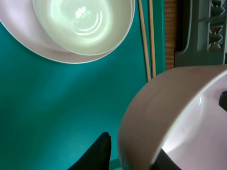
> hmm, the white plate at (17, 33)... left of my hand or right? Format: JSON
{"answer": "left"}
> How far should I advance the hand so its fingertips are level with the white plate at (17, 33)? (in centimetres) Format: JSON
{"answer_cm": 13}
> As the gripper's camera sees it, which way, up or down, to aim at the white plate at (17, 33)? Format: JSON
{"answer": "up"}
